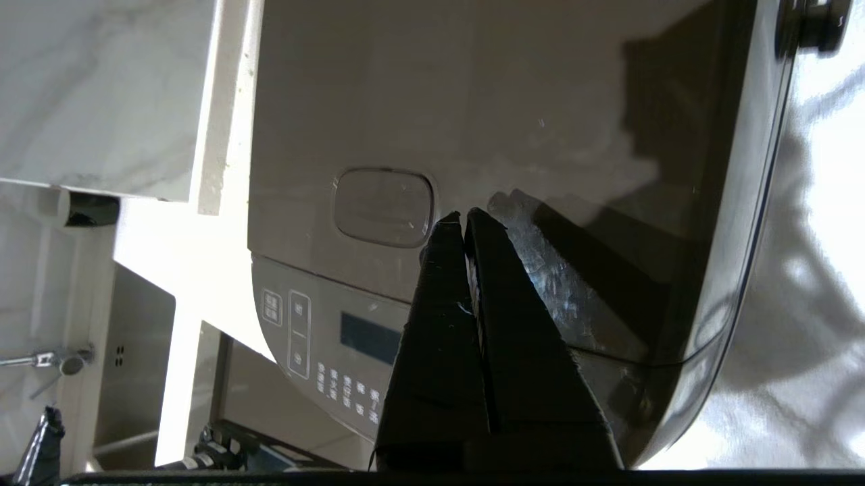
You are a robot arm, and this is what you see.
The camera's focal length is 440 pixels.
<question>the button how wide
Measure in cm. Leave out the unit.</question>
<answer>3.4</answer>
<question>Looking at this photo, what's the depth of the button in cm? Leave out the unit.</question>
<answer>19.0</answer>
